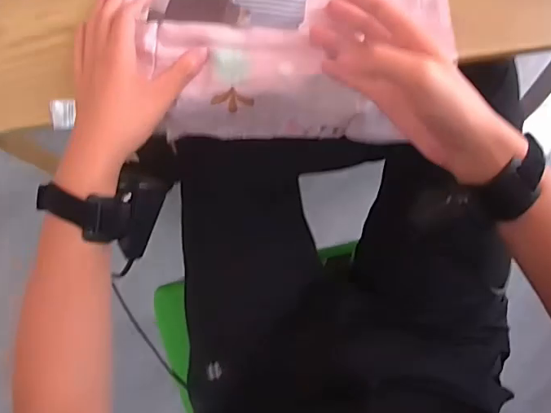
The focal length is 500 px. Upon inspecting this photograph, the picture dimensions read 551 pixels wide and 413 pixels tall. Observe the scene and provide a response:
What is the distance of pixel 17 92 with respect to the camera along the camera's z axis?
43.1 cm

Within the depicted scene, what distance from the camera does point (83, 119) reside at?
370mm

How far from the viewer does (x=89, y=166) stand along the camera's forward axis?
1.186 ft

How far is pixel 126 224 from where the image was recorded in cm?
39.6

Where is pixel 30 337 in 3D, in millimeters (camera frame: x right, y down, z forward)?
(-181, 106, 339)

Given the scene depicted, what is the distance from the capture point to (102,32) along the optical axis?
391mm

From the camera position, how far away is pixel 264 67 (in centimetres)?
40.6

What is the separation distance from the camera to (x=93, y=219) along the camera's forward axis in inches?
13.92

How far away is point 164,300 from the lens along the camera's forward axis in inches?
28.99

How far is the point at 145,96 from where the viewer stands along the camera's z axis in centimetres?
38.3
